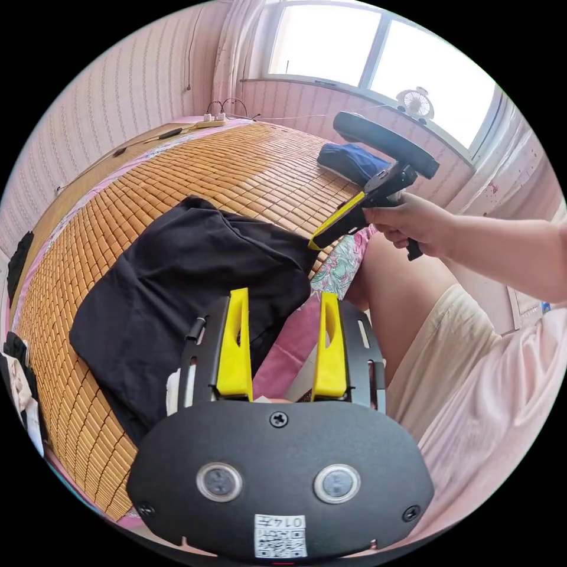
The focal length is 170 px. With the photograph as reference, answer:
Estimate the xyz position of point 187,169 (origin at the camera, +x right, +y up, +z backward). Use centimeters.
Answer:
(-31.8, 37.9, -39.1)

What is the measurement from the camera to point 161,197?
0.319 m

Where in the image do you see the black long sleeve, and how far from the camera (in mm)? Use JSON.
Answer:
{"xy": [177, 283], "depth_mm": 208}

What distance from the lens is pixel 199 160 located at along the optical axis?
42.2cm

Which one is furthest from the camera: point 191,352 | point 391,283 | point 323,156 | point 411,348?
point 323,156

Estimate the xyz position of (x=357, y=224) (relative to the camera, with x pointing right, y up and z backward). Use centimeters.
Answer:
(8.8, 8.0, -18.9)

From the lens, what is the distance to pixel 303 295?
23.6 centimetres

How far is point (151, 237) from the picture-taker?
21.5 cm

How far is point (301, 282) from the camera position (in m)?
0.239

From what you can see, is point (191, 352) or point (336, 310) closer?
point (191, 352)

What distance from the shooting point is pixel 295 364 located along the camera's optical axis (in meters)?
0.235

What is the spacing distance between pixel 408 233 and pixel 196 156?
2.257 ft

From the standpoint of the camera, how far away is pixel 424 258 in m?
0.241

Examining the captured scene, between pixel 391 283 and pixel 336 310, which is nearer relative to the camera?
pixel 336 310

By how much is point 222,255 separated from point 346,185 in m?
0.446

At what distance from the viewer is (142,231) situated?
0.267 meters

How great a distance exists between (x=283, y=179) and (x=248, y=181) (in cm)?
9.8

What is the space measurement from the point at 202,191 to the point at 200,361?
1.393 ft
